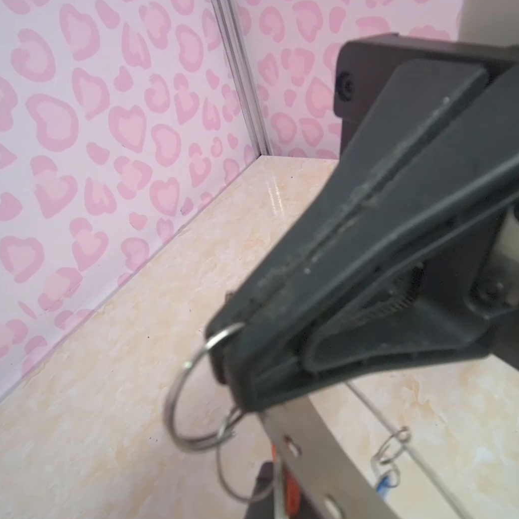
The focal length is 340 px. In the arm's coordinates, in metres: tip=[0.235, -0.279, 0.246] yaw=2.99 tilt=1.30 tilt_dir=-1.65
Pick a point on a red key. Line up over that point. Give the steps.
Red key: at (289, 496)
Going straight down, the gripper lands at: (278, 483)
Offset right in the image ≈ 0.006 m
Offset up in the image ≈ -0.008 m
Image right, in the arm's axes = (cos(yaw), sin(yaw)) = (cos(2.99), sin(2.99)) = (-0.989, 0.151)
Image up, in the arm's axes = (-sin(yaw), cos(yaw)) = (-0.151, -0.989)
Move = offset right × image right + offset up × image up = 0.006 × (-0.989, 0.151) + (-0.008) × (-0.151, -0.989) = (-0.005, 0.009) m
Goal = tip + move = (0.235, -0.279) + (-0.005, 0.009) = (0.230, -0.270) m
Distance to move = √((-0.005)² + 0.009²) = 0.010 m
Lined up before the move (within 0.02 m)? 0.010 < 0.02, so yes
